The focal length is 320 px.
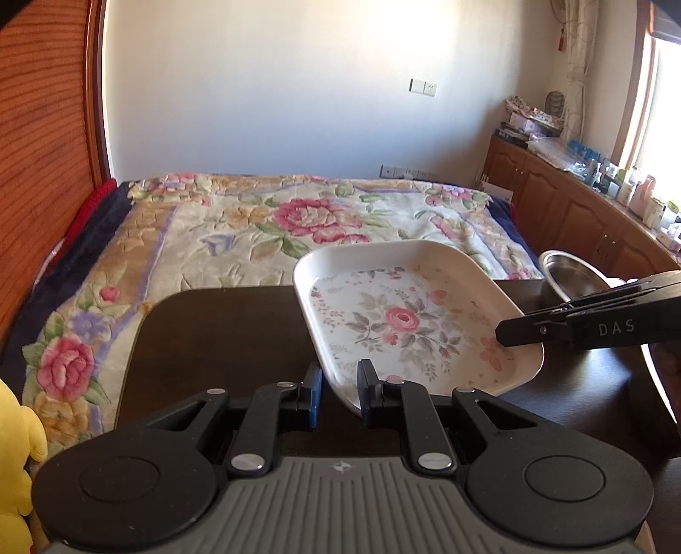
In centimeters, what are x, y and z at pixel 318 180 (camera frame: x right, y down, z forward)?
(-9.7, -42.8, 112.6)

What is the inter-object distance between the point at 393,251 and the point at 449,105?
195.8 centimetres

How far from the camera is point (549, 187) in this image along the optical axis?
1.420 meters

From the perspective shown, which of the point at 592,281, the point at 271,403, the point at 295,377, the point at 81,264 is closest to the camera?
the point at 271,403

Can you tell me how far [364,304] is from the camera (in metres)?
0.217

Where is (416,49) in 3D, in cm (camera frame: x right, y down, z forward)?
(42.6, -145.0, 141.2)

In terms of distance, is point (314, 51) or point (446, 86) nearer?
point (314, 51)

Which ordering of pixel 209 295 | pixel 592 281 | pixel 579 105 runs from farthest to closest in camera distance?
pixel 579 105 → pixel 592 281 → pixel 209 295

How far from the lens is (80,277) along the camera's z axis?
1.666 feet

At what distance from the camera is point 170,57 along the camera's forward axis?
1.173m

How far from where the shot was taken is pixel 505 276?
2.790ft

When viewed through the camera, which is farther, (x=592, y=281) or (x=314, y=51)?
(x=314, y=51)

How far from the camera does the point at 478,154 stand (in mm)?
1920

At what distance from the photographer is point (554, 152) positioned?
1381mm

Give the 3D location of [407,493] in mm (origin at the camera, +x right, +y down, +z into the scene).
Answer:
(12, 37, 50)

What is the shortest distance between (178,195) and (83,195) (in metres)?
0.331

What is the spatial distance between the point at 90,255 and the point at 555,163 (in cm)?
203.9

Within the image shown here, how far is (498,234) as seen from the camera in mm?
1046

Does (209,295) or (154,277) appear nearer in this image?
(209,295)

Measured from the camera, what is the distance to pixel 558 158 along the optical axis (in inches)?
52.72

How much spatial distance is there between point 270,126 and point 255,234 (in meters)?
1.145

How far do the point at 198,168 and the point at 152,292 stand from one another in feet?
4.649
